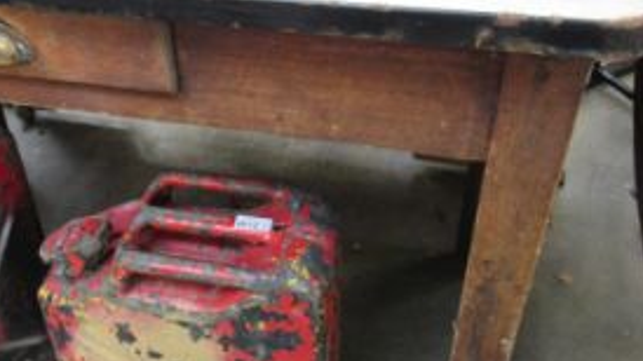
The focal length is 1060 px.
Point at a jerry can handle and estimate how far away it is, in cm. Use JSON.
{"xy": [186, 270], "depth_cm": 132.1}
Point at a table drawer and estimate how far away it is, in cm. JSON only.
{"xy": [3, 41], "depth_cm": 117.2}
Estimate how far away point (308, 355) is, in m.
1.331
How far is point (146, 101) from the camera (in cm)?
119.6
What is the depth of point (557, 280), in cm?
195.5
